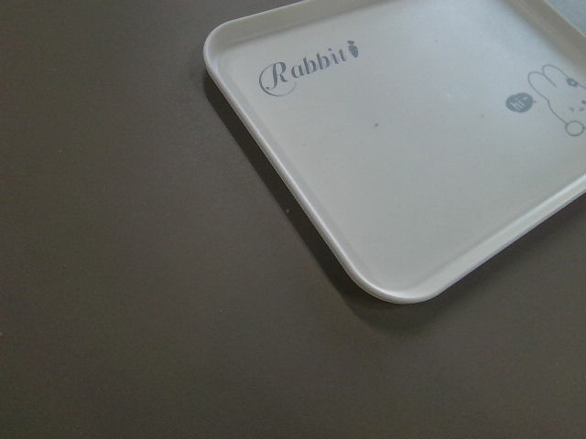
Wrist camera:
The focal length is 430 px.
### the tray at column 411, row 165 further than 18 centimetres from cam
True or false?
True

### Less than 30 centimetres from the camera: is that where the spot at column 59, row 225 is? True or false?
True

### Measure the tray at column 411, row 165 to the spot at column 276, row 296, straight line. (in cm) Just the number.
12.6

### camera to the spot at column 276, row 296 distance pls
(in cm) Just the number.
21.9

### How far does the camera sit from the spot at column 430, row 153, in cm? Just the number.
28.1

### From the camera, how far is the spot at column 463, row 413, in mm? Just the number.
208

